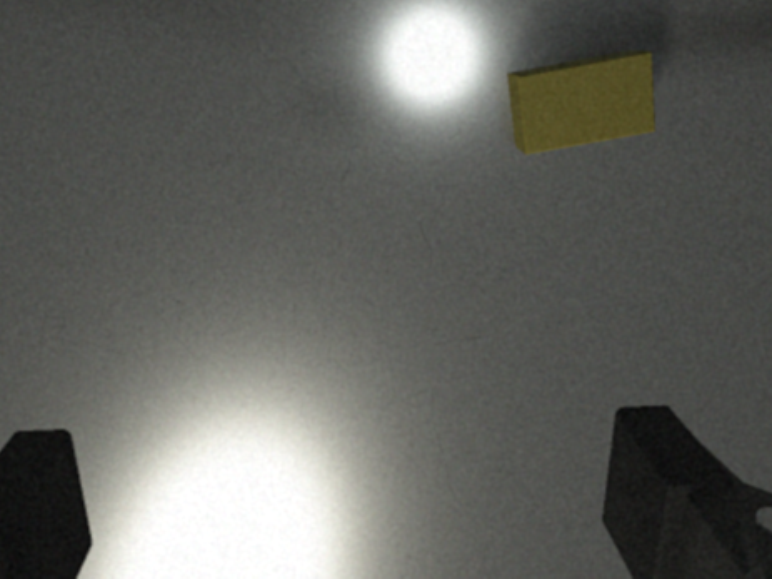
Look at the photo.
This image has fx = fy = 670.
the point at column 19, row 90 L-R distance from jaws:
Left by 176 mm.
the point at column 771, row 342 L-R distance from jaws:
Right by 265 mm.
the block located at column 582, row 100 L-R distance from jaws:
Right by 124 mm.
the point at column 89, row 65 L-R distance from jaws:
Left by 135 mm.
the block located at column 582, row 100 approach depth from fingertips:
256 mm.
